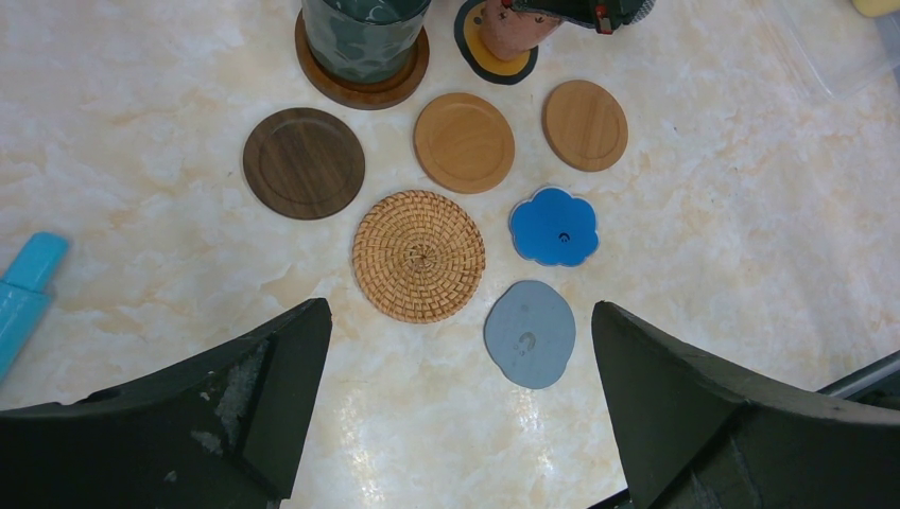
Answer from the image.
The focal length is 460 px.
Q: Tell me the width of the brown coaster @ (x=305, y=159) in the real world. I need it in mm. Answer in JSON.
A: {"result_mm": 89}
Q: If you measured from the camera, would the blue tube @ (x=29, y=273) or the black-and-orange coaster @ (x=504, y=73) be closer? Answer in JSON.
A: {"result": "blue tube"}
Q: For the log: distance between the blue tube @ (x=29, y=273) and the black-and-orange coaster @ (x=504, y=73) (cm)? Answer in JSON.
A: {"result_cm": 38.0}
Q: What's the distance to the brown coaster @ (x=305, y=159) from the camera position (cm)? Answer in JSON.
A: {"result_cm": 35.3}
